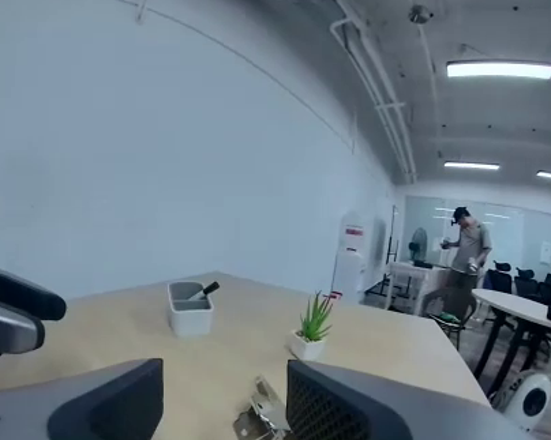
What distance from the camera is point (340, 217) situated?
2.524 m

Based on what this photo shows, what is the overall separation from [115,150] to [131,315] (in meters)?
0.691

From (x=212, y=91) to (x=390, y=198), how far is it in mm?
4859

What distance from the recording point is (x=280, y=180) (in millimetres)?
1571

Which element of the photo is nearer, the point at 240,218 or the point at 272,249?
the point at 240,218

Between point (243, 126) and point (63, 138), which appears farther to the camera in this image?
point (243, 126)

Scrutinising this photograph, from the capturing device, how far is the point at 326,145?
2212mm

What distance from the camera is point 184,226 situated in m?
0.946

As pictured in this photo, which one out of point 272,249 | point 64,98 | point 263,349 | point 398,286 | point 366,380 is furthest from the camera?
point 398,286

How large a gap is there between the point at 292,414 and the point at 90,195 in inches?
36.28

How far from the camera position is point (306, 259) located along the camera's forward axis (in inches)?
75.55

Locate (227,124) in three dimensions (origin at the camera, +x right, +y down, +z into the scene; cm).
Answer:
(-26.1, -57.1, 117.3)

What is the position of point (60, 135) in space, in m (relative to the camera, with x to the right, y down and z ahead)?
(-0.779, -0.382, 0.513)

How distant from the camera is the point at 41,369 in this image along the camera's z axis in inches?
5.08

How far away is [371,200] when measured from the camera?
11.815 ft

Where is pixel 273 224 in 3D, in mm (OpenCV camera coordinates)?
(-13, 28, 1511)

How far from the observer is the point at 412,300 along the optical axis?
11.238 feet

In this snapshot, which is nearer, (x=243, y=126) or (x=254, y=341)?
(x=254, y=341)

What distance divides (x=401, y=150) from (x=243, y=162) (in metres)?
3.943

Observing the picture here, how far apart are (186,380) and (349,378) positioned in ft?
0.974

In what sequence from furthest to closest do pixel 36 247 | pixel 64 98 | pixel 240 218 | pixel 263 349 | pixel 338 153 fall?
pixel 338 153, pixel 240 218, pixel 64 98, pixel 36 247, pixel 263 349

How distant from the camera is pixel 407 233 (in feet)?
15.650

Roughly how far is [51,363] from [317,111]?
2469 mm
